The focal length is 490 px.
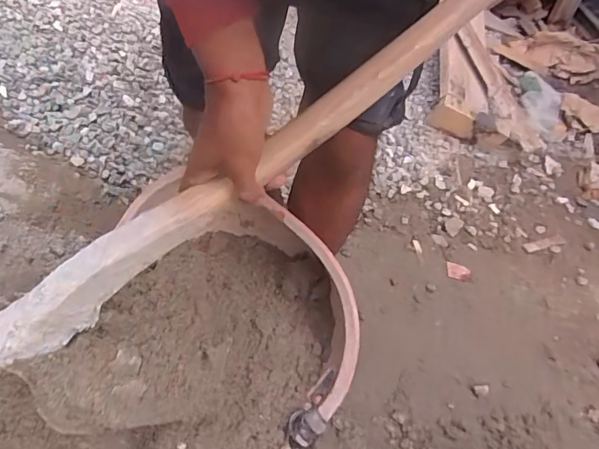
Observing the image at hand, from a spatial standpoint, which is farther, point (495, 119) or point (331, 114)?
point (495, 119)

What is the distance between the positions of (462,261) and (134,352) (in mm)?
873

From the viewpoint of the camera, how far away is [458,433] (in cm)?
88.8

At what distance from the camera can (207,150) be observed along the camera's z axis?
417mm

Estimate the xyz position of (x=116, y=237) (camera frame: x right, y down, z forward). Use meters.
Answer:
(-0.171, 0.011, 0.444)

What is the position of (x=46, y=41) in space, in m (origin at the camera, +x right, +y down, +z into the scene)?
(-0.591, -0.428, 1.043)

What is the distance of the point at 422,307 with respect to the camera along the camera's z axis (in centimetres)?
107.8

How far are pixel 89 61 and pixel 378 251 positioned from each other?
806 millimetres

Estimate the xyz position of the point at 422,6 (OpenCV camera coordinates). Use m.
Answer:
(0.132, -0.237, 0.519)

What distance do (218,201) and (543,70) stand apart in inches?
63.73

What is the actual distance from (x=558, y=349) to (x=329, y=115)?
35.03 inches

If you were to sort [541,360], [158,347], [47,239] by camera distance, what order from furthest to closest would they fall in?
1. [541,360]
2. [47,239]
3. [158,347]

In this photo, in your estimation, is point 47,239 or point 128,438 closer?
point 128,438

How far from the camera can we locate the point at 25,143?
0.957 metres

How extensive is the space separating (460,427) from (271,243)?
17.66 inches

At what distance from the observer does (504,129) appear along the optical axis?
1.326 meters

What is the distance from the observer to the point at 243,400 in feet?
2.148

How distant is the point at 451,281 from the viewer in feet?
3.746

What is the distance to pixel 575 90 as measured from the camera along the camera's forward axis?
5.476ft

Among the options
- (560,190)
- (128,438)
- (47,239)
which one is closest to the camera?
(128,438)

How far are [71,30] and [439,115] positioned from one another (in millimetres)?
987

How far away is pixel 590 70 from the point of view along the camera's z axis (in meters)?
1.678

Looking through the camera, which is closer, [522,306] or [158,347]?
[158,347]
